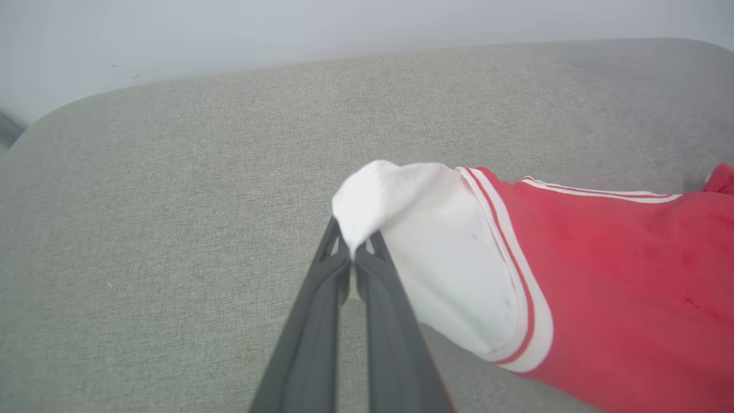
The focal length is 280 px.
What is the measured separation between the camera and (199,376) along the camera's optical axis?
0.173m

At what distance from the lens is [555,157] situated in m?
0.261

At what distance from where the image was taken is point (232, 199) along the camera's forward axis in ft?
0.782

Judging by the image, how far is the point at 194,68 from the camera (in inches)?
20.01

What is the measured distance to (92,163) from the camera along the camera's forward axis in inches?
10.55

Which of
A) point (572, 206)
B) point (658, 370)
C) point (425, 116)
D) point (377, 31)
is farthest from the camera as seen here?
point (377, 31)

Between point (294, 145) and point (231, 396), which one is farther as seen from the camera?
point (294, 145)

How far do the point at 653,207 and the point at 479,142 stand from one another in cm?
15.6

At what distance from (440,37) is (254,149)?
1.480 ft

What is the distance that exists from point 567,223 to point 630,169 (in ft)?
0.341

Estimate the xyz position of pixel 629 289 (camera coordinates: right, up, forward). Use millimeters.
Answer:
(194, -68, 195)

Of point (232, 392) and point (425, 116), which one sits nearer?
point (232, 392)

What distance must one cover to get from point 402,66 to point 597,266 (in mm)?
293

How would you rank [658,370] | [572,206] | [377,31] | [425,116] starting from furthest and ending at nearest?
[377,31], [425,116], [572,206], [658,370]

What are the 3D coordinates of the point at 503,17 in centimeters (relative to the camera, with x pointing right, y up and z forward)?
(26.5, 34.4, 52.2)

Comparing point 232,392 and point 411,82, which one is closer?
point 232,392

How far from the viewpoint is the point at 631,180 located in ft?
0.809

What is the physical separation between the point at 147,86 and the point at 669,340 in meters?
0.569

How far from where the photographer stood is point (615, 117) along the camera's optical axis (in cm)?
29.3

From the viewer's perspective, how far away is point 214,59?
503mm

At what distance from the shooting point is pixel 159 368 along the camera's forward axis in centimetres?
17.4

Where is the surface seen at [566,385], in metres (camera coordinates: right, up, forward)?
(0.126, -0.118, 0.167)

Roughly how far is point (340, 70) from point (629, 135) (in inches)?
12.93
